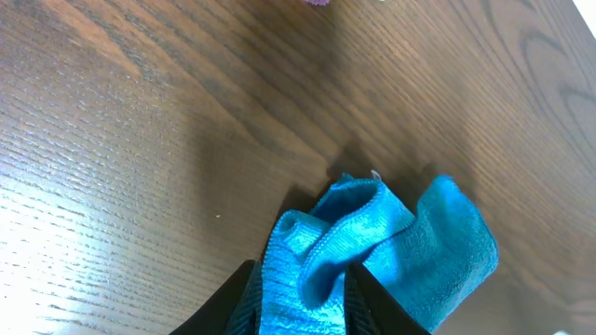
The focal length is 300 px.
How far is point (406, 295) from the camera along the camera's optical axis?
0.20 m

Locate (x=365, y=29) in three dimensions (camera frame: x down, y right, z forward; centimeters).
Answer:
(-10.7, 5.0, 23.2)

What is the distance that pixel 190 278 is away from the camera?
18.4cm

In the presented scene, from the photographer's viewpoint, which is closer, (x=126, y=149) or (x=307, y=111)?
(x=126, y=149)

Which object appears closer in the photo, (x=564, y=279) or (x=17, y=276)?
(x=17, y=276)

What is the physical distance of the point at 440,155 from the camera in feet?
0.91

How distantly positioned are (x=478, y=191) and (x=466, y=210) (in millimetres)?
101

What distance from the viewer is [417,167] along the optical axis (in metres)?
0.27

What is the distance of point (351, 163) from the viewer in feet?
0.77

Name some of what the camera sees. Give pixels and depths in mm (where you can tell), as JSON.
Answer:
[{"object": "cloth", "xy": [420, 243], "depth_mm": 212}, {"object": "small white tag", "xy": [374, 174]}]

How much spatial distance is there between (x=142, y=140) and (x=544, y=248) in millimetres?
459

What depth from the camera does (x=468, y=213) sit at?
0.730ft

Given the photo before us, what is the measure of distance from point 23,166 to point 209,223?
9.6 centimetres

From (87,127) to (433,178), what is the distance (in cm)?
26.4

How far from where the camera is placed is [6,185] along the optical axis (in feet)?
0.47

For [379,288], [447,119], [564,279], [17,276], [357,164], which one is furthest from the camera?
[564,279]

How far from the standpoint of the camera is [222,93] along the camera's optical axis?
0.612 ft

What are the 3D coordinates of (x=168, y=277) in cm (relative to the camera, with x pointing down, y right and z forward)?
(6.5, -7.9, 17.8)
